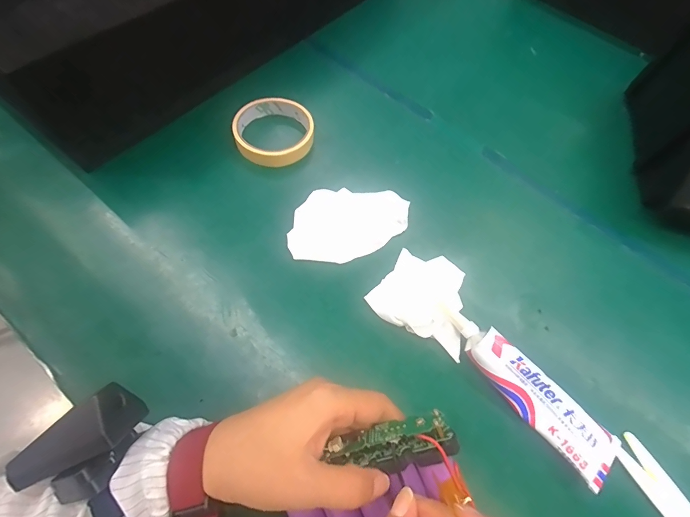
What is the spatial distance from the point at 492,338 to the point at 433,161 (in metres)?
0.22

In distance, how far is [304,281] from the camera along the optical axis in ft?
1.10

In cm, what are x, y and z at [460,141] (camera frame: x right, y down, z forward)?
(14.0, -14.2, 43.2)

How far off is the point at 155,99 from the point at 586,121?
522 mm

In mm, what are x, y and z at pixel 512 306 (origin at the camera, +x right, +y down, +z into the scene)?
(160, 46, 343)

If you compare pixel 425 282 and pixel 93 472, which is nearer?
pixel 93 472

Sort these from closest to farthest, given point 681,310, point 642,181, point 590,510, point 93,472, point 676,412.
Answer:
point 93,472 < point 590,510 < point 676,412 < point 681,310 < point 642,181

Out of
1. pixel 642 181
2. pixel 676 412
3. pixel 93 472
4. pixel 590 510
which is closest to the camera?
pixel 93 472

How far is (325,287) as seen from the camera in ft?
1.09

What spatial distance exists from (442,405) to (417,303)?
3.43 inches

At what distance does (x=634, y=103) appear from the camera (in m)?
0.47

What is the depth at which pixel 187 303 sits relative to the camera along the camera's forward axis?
1.037 feet

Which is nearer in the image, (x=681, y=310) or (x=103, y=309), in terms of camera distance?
(x=103, y=309)

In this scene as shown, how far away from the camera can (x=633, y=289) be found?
35.7 cm

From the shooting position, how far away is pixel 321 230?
0.35 m

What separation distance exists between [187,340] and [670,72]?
2.011ft

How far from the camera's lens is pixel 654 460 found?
0.936 feet

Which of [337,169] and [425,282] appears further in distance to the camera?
[337,169]

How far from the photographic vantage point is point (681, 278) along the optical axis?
0.37 m

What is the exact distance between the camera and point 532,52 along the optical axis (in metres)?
0.52

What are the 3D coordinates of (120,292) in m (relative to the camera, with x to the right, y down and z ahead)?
(-0.200, 0.030, 0.317)

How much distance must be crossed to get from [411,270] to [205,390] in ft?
0.68

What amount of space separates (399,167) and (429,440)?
0.983ft
